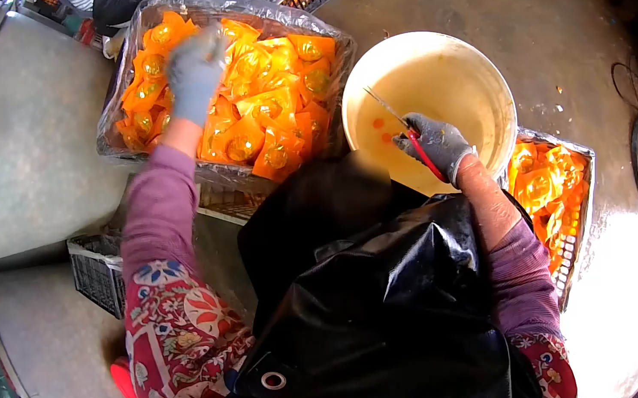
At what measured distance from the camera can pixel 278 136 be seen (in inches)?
18.92

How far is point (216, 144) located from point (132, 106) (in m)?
0.187

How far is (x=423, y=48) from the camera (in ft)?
1.215

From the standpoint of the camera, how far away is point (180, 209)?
28.7 cm

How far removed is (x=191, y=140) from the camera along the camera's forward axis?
31.2 centimetres

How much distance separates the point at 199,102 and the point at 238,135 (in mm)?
153

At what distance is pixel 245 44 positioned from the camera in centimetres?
41.9

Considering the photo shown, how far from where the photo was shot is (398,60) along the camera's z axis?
0.379 metres

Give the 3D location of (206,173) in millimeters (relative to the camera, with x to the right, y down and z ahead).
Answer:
(-200, -45, 440)

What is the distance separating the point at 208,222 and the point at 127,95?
571 mm

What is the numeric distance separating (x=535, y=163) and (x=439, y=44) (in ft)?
1.254

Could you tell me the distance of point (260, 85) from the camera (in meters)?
0.448

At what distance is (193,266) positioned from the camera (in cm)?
26.5

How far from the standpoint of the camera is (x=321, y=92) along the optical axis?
51.5 centimetres

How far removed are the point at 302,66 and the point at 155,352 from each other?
1.769ft

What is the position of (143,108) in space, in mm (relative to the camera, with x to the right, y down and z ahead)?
(-312, -159, 374)

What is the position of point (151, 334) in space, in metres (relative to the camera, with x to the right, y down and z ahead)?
(-0.123, 0.097, 0.145)
